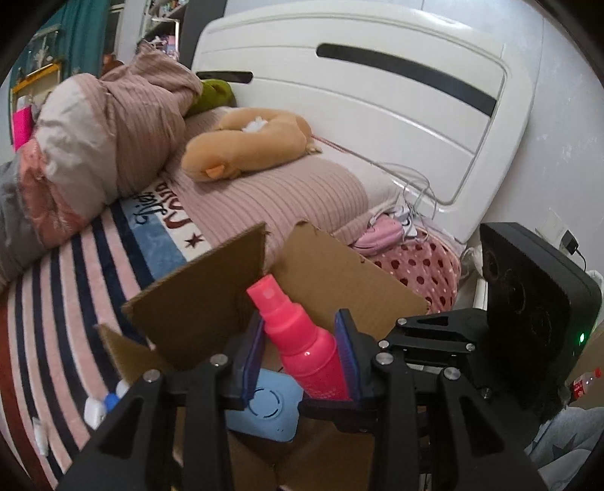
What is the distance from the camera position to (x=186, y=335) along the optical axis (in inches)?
7.28

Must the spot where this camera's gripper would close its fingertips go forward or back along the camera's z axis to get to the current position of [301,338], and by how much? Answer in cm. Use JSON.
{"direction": "back", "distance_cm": 2.6}

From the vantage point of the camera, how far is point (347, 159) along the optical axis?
490 mm

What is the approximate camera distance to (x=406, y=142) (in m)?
0.488

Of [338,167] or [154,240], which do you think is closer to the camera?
[154,240]

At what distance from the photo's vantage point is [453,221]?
490mm

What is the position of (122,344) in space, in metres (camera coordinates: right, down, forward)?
(-0.115, 0.057, 0.107)

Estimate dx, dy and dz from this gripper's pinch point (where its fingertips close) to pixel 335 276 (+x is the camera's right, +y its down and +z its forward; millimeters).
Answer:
(31, -16, 77)

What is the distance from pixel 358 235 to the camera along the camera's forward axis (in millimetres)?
418

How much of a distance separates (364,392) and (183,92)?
674mm

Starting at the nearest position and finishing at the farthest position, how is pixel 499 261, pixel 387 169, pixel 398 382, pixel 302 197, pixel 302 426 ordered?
pixel 398 382 < pixel 499 261 < pixel 302 426 < pixel 302 197 < pixel 387 169

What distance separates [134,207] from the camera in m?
0.450

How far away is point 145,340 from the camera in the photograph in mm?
254

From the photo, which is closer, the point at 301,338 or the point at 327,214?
the point at 301,338

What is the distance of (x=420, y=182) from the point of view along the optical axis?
0.508 m

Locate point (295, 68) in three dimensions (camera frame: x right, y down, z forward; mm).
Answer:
(-20, -610, 574)

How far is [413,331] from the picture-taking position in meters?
0.147

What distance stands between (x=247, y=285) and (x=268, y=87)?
0.776 metres

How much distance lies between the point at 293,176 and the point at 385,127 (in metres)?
0.308

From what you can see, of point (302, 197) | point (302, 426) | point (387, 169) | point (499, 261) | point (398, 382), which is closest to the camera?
point (398, 382)

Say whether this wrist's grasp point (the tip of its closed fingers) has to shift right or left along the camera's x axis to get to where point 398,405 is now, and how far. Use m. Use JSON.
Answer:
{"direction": "right", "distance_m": 0.029}

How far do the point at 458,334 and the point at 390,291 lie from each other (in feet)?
0.245

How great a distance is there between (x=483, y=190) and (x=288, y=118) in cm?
52.1

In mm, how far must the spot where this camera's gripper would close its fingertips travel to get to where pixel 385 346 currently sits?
60

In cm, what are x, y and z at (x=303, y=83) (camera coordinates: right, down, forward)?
(0.7, -54.2, 58.5)

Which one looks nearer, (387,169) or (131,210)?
(131,210)

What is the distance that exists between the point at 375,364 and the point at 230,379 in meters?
0.052
